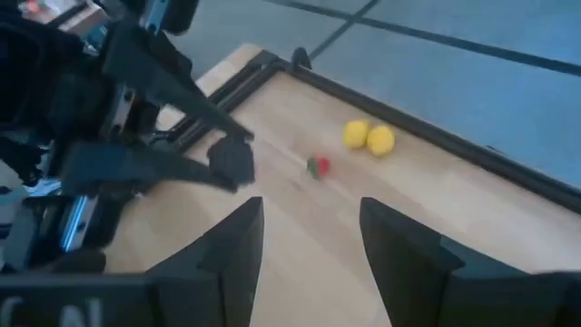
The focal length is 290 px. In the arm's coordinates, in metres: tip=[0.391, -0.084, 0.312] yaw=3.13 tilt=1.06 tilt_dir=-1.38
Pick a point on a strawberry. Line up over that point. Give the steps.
Strawberry: pixel (318, 168)
Where the gripper would land: below the image
Error right in the image ≈ -0.067 m
Error up in the image ≈ 0.245 m
Image right, in the arm's axes = (cos(yaw), sin(yaw)) = (cos(3.13), sin(3.13)) = (-1.000, 0.012)
Image up, in the arm's axes = (-sin(yaw), cos(yaw)) = (-0.012, -1.000)
Move = error right × image right + error up × image up = -0.067 × (-1.000, 0.012) + 0.245 × (-0.012, -1.000) = (0.064, -0.246) m
Goal = tip + move = (0.391, -0.084) + (0.064, -0.246) = (0.455, -0.330) m
Distance to move = √(0.064² + (-0.246)²) = 0.254 m
Lined up before moving (within 0.02 m)? 0.254 ≥ 0.02, so no
